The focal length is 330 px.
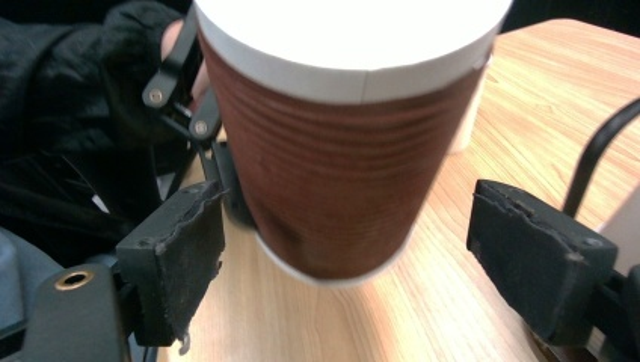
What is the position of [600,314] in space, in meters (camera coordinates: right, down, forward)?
(0.054, 0.026, 0.062)

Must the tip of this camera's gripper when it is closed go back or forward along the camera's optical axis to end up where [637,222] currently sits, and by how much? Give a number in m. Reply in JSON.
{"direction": "forward", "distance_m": 0.022}

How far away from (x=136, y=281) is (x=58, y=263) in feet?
0.938

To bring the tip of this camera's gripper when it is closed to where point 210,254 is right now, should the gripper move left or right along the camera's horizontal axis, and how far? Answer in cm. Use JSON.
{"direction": "left", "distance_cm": 3.7}

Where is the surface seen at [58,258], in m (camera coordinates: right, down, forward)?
(-0.222, 0.066, 0.277)

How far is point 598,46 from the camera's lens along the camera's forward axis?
0.423m

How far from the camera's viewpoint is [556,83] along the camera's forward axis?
0.379 meters

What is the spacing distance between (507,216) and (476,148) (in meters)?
0.272

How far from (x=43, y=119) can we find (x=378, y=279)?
0.300 m

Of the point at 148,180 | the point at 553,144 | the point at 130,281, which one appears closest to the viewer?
the point at 130,281

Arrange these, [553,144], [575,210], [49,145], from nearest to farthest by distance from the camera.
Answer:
[575,210]
[49,145]
[553,144]

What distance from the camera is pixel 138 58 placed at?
0.731ft

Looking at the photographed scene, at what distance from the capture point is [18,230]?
249 mm

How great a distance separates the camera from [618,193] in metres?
0.253

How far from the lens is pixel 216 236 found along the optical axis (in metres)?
0.087

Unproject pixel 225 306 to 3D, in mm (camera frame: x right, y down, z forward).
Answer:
(-71, 96, 249)

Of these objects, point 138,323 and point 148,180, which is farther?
point 148,180

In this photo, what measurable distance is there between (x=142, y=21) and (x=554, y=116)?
1.257 feet

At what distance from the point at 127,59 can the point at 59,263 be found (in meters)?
0.188

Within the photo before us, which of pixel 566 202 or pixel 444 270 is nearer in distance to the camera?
pixel 566 202

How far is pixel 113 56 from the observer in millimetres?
218

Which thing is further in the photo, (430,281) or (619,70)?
(619,70)

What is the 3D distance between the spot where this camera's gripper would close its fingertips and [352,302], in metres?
0.143

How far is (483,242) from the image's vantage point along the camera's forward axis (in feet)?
0.290

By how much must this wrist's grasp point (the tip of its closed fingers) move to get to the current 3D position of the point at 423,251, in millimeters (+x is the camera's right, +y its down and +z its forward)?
(71, 47, 138)

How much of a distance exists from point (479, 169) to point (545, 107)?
127 mm

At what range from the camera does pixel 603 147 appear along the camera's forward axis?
130 millimetres
